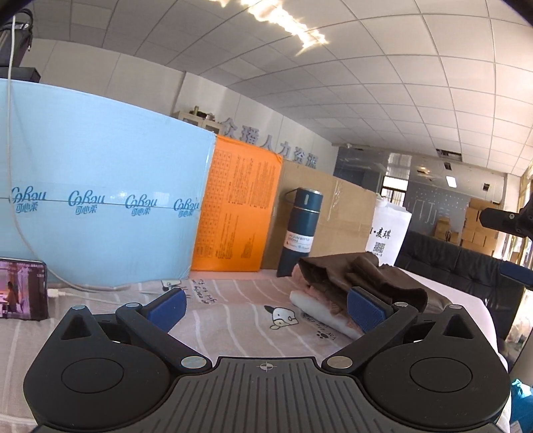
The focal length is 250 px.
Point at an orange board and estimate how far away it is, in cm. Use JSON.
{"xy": [243, 178], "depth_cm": 52.9}
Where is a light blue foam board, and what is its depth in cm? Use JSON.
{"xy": [75, 143], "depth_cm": 22.7}
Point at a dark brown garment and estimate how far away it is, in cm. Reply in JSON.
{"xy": [333, 274], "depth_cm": 37.3}
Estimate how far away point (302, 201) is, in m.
0.559
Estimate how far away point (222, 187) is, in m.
0.507
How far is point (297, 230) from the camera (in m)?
0.569
